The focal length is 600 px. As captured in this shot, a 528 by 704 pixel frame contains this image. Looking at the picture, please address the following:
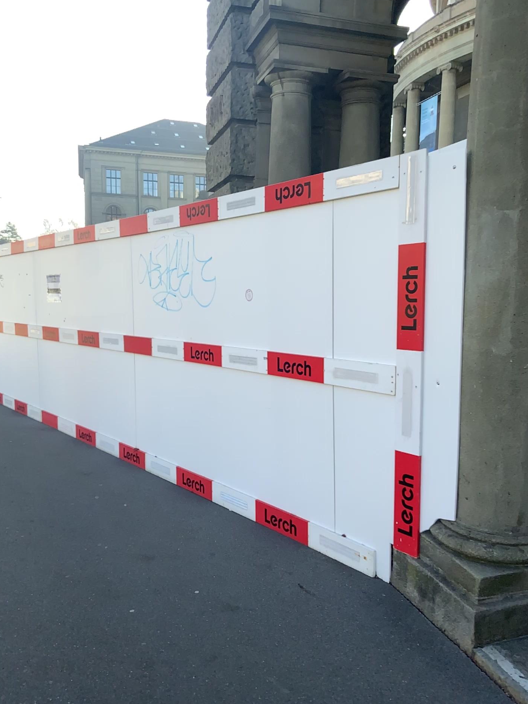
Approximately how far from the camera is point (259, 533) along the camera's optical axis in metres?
3.73

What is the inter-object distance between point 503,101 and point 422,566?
2070mm

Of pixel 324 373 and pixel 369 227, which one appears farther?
pixel 324 373

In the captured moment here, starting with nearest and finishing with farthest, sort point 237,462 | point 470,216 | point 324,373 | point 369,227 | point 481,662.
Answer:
1. point 481,662
2. point 470,216
3. point 369,227
4. point 324,373
5. point 237,462

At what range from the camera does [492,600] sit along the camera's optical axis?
8.08 ft

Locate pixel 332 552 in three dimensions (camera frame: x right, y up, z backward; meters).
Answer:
(0.39, -1.13, -3.38)

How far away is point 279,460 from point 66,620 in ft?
4.92

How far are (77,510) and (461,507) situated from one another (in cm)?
256

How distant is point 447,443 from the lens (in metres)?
2.75

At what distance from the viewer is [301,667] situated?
2.38 meters

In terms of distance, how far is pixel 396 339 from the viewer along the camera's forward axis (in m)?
2.88

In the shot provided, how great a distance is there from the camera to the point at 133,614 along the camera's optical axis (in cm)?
279

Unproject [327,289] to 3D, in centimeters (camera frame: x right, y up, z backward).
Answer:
(35, 34, -326)

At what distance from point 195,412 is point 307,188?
6.31 feet

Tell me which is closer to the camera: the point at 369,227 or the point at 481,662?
the point at 481,662

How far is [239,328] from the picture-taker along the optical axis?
392 cm

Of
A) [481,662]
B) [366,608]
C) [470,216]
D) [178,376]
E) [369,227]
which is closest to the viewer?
[481,662]

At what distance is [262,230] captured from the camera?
3652mm

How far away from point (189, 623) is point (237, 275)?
210 centimetres

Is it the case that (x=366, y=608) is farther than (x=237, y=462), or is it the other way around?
(x=237, y=462)

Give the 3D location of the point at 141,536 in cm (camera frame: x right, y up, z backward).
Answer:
(-75, -113, -366)

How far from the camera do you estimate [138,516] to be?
3961mm

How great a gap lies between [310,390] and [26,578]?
1.81 meters
